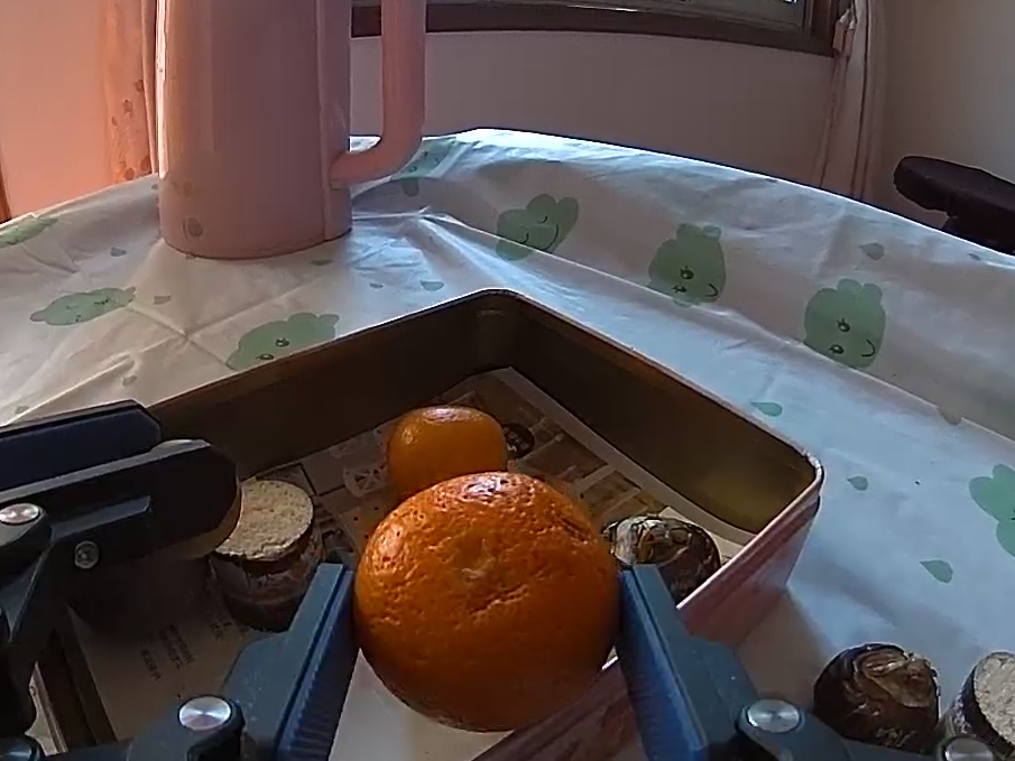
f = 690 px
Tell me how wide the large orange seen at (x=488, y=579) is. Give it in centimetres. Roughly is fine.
Approximately 4 cm.
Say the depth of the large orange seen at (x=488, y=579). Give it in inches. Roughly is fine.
It's 4 in away.
